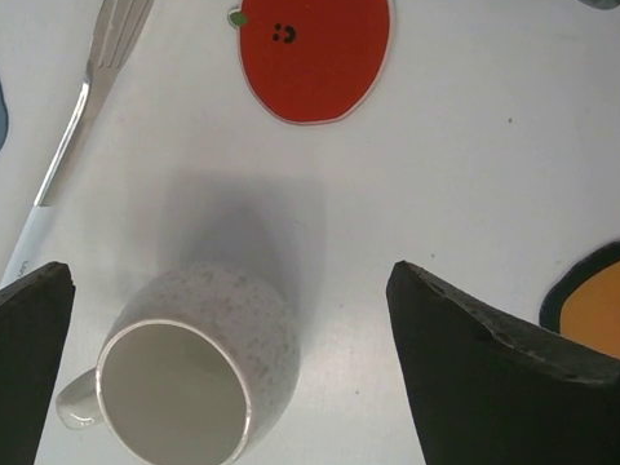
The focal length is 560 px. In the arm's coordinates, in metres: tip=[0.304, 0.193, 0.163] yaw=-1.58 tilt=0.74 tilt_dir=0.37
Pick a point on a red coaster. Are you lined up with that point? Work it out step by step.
Red coaster: at (314, 31)
Spot straight below the gripper: (325, 180)
Offset right in the image ≈ -0.009 m
Offset up in the image ≈ 0.076 m
Image right, in the arm's axes = (cos(yaw), sin(yaw)) = (cos(-1.58), sin(-1.58)) = (-0.009, -1.000)
Image up, in the arm's axes = (-sin(yaw), cos(yaw)) = (1.000, -0.009)
Move = offset right × image right + offset up × image up = -0.009 × (-0.009, -1.000) + 0.076 × (1.000, -0.009) = (0.076, 0.008) m
New position = tip + move = (0.304, 0.193) + (0.076, 0.008) = (0.380, 0.201) m
Length of the move = √(0.076² + 0.008²) = 0.076 m
Lined up (within 0.02 m)? 0.076 ≥ 0.02, so no
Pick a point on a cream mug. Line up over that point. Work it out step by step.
Cream mug: at (182, 377)
Spot straight below the gripper: (325, 180)
Offset right in the image ≈ -0.071 m
Offset up in the image ≈ -0.112 m
Image right, in the arm's axes = (cos(yaw), sin(yaw)) = (cos(-1.58), sin(-1.58)) = (-0.009, -1.000)
Image up, in the arm's axes = (-sin(yaw), cos(yaw)) = (1.000, -0.009)
Move = offset right × image right + offset up × image up = -0.071 × (-0.009, -1.000) + (-0.112) × (1.000, -0.009) = (-0.111, 0.072) m
New position = tip + move = (0.304, 0.193) + (-0.111, 0.072) = (0.193, 0.265) m
Length of the move = √((-0.111)² + 0.072²) = 0.132 m
Lined up before moving (within 0.02 m)? 0.132 ≥ 0.02, so no
